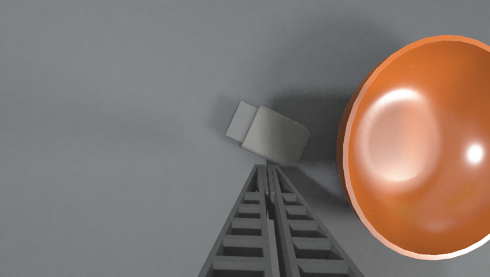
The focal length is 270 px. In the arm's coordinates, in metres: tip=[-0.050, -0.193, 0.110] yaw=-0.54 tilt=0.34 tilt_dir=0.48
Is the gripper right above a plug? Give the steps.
Plug: pixel (268, 134)
Where the gripper would land: (250, 163)
Error right in the image ~ 0.008 m
Error up in the image ~ 0.020 m
Image right, in the arm's axes = (cos(yaw), sin(yaw)) = (cos(-0.54), sin(-0.54)) = (0.858, -0.514)
Image up, in the arm's axes = (-sin(yaw), cos(yaw)) = (0.514, 0.858)
Move = error right * image right + error up * image up = 0.008 * (0.858, -0.514) + 0.020 * (0.514, 0.858) = (0.017, 0.013) m
Goal = tip + move = (-0.050, -0.193) + (0.017, 0.013) = (-0.033, -0.180) m
Distance to move = sqrt(0.017**2 + 0.013**2) = 0.021 m
Lined up (within 0.02 m)? 0.021 >= 0.02, so no
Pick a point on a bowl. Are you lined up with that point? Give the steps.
Bowl: pixel (421, 148)
Where the gripper would land: (250, 163)
Error right in the image ~ 0.122 m
Error up in the image ~ 0.012 m
Image right, in the arm's axes = (cos(yaw), sin(yaw)) = (cos(-0.54), sin(-0.54)) = (0.858, -0.514)
Image up, in the arm's axes = (-sin(yaw), cos(yaw)) = (0.514, 0.858)
Move = error right * image right + error up * image up = 0.122 * (0.858, -0.514) + 0.012 * (0.514, 0.858) = (0.111, -0.052) m
Goal = tip + move = (-0.050, -0.193) + (0.111, -0.052) = (0.061, -0.245) m
Distance to move = sqrt(0.111**2 + (-0.052)**2) = 0.123 m
Lined up (within 0.02 m)? 0.123 >= 0.02, so no
